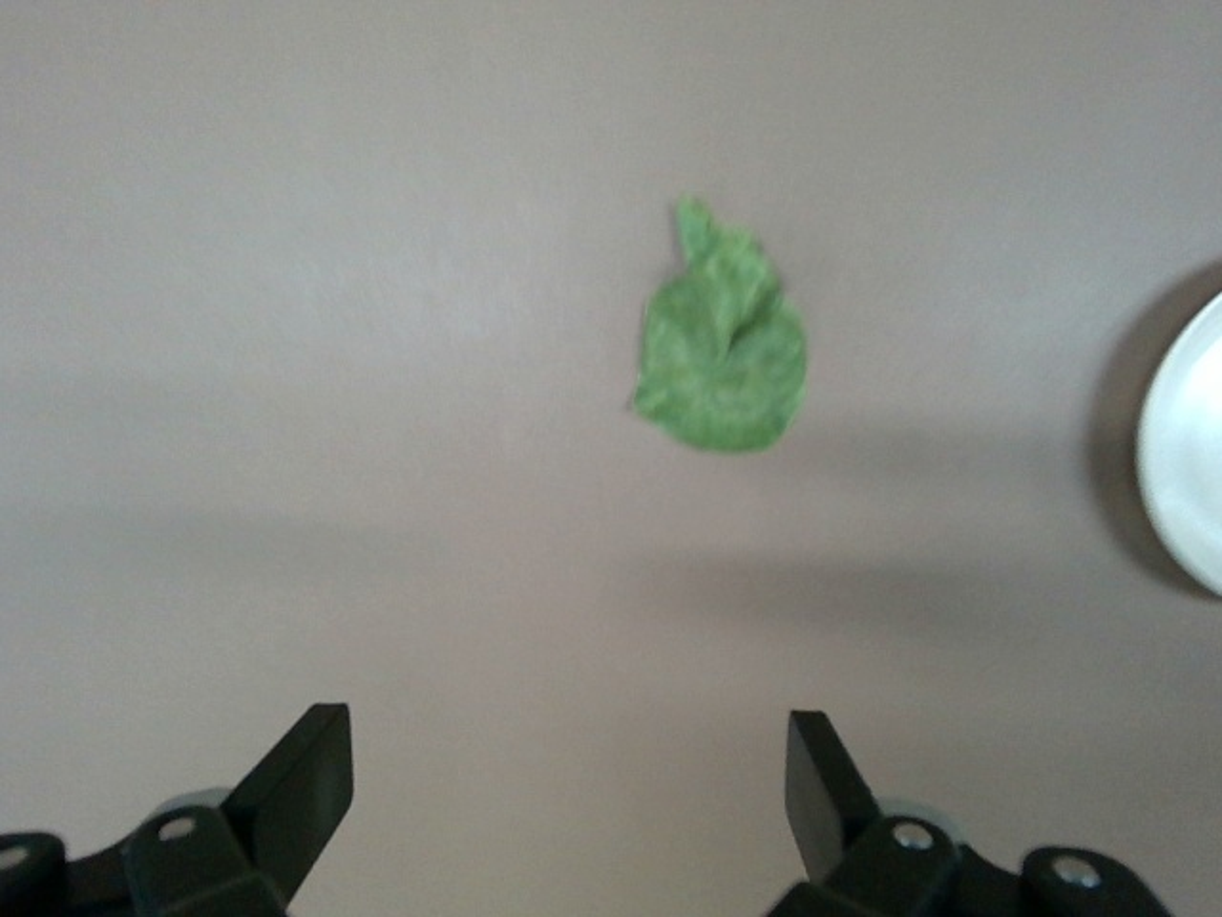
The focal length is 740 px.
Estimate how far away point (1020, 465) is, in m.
0.409
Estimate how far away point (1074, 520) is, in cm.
41.1
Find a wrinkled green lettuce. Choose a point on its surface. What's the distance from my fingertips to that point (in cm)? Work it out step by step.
Where the fingertips would meet: pixel (570, 746), depth ≈ 16.4 cm
Wrinkled green lettuce: pixel (722, 348), depth ≈ 40.1 cm
Ahead = object depth − fingertip depth = 40.1 − 16.4 = 23.7 cm
Right of the fingertips ≈ 6.8 cm
Down from the fingertips ≈ -12.6 cm
Straight-line distance = √(ahead² + right² + down²) = √(23.7² + 6.8² + (-12.6)²) = 27.7 cm
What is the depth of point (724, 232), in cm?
39.6
